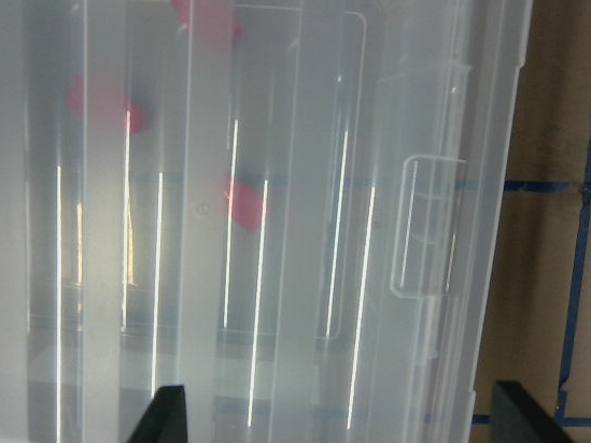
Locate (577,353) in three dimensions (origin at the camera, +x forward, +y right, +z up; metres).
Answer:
(0.490, 0.279, -0.131)

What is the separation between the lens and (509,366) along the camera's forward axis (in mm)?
495

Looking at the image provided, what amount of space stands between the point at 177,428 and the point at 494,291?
411mm

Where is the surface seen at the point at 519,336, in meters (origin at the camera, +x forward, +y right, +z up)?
(0.489, 0.220, -0.113)

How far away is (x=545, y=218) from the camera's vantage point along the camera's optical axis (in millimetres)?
467

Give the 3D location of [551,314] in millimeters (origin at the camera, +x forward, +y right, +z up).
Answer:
(484, 250, -91)

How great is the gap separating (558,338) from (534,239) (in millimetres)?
104

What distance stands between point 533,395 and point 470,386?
22.3cm

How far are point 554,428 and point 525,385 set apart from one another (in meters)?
0.433

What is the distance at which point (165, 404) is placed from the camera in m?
0.133

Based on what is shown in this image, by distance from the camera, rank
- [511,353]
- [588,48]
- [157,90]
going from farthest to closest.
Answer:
[511,353]
[588,48]
[157,90]

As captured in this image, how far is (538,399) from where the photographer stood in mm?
500

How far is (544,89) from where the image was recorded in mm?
446

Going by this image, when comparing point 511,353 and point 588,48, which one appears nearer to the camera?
point 588,48

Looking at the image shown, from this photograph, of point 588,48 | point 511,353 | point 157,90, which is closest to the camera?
point 157,90

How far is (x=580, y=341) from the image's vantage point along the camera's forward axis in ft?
1.599

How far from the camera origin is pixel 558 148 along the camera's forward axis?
455 millimetres

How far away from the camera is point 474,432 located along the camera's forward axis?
1.671 ft

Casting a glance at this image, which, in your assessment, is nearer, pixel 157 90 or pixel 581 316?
pixel 157 90

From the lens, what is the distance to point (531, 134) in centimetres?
45.4

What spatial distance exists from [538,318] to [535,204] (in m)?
0.113

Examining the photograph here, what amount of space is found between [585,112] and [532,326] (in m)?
0.209
